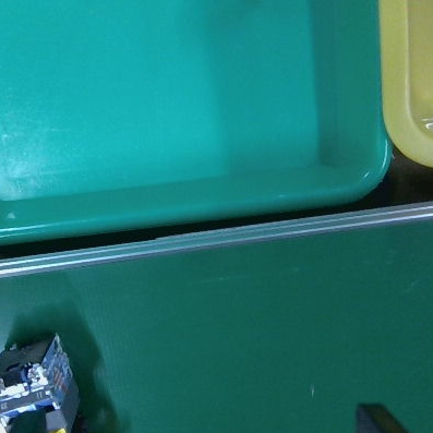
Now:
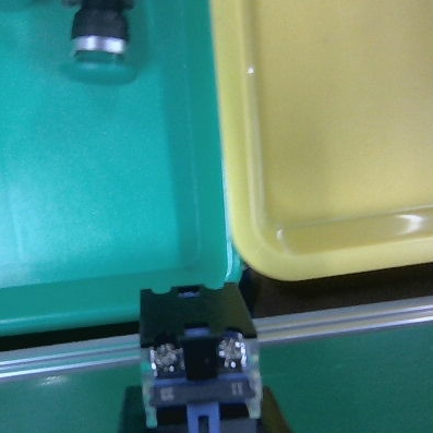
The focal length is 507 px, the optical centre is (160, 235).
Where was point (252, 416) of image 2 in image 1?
on the gripper
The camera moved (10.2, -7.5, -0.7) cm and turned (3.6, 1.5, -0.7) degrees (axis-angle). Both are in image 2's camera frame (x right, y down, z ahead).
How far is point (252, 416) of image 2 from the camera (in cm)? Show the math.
Match in image 1: it moves with the camera, so can't triangulate
Depth by eye ≈ 13.4 cm
